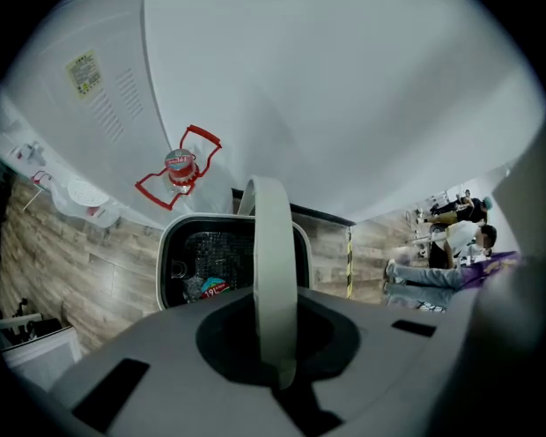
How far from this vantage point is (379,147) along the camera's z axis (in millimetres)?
325

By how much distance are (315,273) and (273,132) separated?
84.2 cm

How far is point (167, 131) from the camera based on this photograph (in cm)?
33.6

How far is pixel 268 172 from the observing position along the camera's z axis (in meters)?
0.541

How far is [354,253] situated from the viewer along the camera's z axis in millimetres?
1008

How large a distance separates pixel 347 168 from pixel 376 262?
1.168 meters

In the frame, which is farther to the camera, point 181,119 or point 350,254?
point 350,254

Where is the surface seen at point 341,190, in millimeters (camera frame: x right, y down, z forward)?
(330, -134, 597)

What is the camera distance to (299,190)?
64.7cm

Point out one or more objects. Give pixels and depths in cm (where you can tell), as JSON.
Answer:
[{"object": "container", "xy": [220, 259]}, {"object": "red tap guard", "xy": [180, 165], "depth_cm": 23.5}]

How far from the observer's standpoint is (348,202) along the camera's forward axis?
2.268 feet

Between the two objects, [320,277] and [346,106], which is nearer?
[346,106]

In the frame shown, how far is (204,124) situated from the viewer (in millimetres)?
328

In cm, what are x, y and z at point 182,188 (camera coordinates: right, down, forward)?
(-21.7, -7.4, 27.9)

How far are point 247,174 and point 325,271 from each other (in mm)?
806

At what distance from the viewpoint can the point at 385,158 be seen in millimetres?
356

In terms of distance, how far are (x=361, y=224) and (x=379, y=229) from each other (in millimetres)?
376

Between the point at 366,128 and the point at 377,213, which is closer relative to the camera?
the point at 366,128
